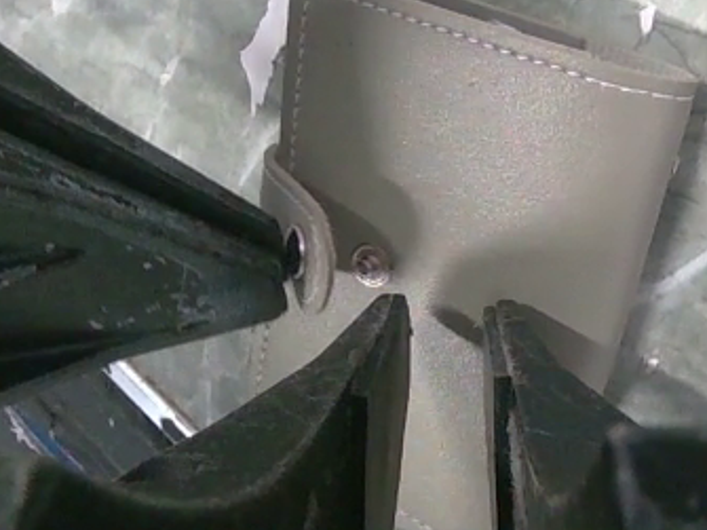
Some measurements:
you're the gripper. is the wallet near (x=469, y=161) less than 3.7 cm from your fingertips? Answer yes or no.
yes
